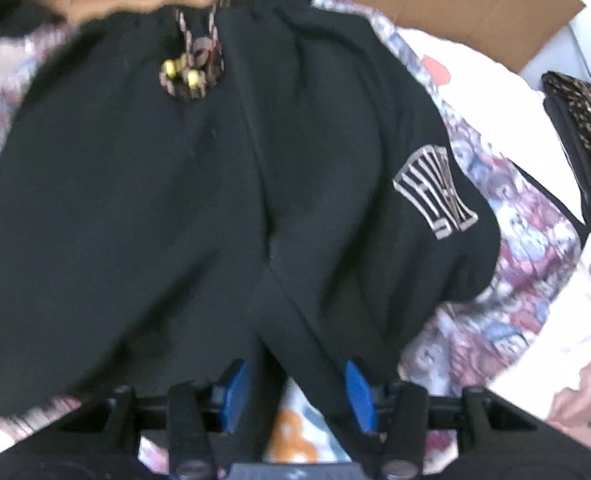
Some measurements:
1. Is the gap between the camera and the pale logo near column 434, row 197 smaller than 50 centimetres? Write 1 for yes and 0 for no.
1
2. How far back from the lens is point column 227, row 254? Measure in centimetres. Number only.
22.3
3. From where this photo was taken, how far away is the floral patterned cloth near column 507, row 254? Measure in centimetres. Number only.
25.7
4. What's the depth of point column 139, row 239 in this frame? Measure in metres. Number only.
0.218
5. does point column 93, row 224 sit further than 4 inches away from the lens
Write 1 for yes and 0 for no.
1
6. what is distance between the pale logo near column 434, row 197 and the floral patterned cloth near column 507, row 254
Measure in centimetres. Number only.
8.0
